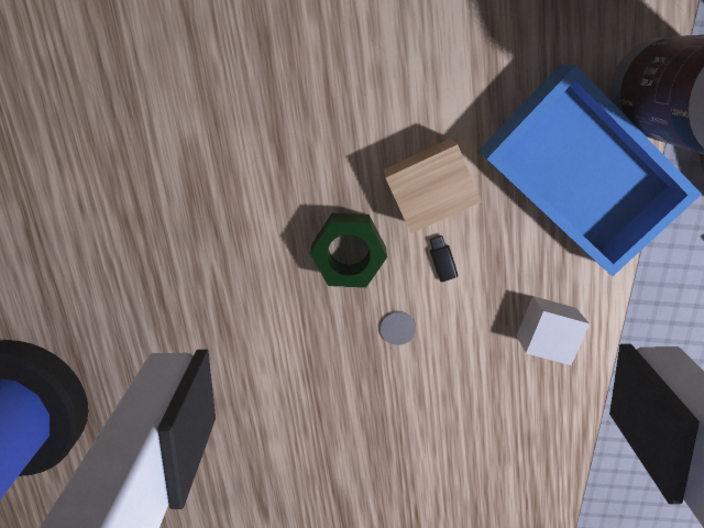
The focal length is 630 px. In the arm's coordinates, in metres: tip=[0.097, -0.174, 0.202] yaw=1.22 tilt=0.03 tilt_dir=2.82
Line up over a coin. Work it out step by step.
Coin: pixel (397, 328)
Spot straight below the gripper: (375, 161)
Offset right in the picture ≈ 0.013 m
Offset up in the picture ≈ -0.104 m
Picture right, in the arm's axes = (cos(yaw), sin(yaw)) = (cos(1.22), sin(1.22)) = (0.344, 0.939)
Picture up, in the arm's axes = (-sin(yaw), cos(yaw)) = (-0.939, 0.344)
Move = offset right · picture right + offset up · picture up = 0.013 · (0.344, 0.939) + (-0.104) · (-0.939, 0.344) = (0.102, -0.024) m
Goal = tip + move = (0.097, -0.174) + (0.102, -0.024) = (0.199, -0.198) m
Distance to move = √(0.102² + (-0.024)²) = 0.105 m
Lined up to begin with (within 0.02 m)? 0.105 ≥ 0.02, so no
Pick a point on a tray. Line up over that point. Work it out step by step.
Tray: pixel (589, 168)
Spot straight below the gripper: (375, 161)
Offset right in the picture ≈ 0.121 m
Offset up in the picture ≈ -0.006 m
Picture right, in the arm's axes = (cos(yaw), sin(yaw)) = (cos(1.22), sin(1.22)) = (0.344, 0.939)
Picture up, in the arm's axes = (-sin(yaw), cos(yaw)) = (-0.939, 0.344)
Move = offset right · picture right + offset up · picture up = 0.121 · (0.344, 0.939) + (-0.006) · (-0.939, 0.344) = (0.047, 0.112) m
Goal = tip + move = (0.097, -0.174) + (0.047, 0.112) = (0.144, -0.062) m
Distance to move = √(0.047² + 0.112²) = 0.121 m
Lined up to begin with (within 0.02 m)? 0.121 ≥ 0.02, so no
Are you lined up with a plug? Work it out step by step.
Plug: pixel (442, 259)
Spot straight below the gripper: (375, 161)
Offset right in the picture ≈ 0.039 m
Offset up in the picture ≈ -0.058 m
Picture right, in the arm's axes = (cos(yaw), sin(yaw)) = (cos(1.22), sin(1.22)) = (0.344, 0.939)
Picture up, in the arm's axes = (-sin(yaw), cos(yaw)) = (-0.939, 0.344)
Move = offset right · picture right + offset up · picture up = 0.039 · (0.344, 0.939) + (-0.058) · (-0.939, 0.344) = (0.068, 0.017) m
Goal = tip + move = (0.097, -0.174) + (0.068, 0.017) = (0.165, -0.157) m
Distance to move = √(0.068² + 0.017²) = 0.070 m
Lined up (within 0.02 m)? 0.070 ≥ 0.02, so no
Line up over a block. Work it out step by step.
Block: pixel (432, 185)
Spot straight below the gripper: (375, 161)
Offset right in the picture ≈ 0.030 m
Offset up in the picture ≈ -0.009 m
Picture right, in the arm's axes = (cos(yaw), sin(yaw)) = (cos(1.22), sin(1.22)) = (0.344, 0.939)
Picture up, in the arm's axes = (-sin(yaw), cos(yaw)) = (-0.939, 0.344)
Move = offset right · picture right + offset up · picture up = 0.030 · (0.344, 0.939) + (-0.009) · (-0.939, 0.344) = (0.019, 0.025) m
Goal = tip + move = (0.097, -0.174) + (0.019, 0.025) = (0.116, -0.149) m
Distance to move = √(0.019² + 0.025²) = 0.031 m
Lined up to begin with (within 0.02 m)? 0.031 ≥ 0.02, so no
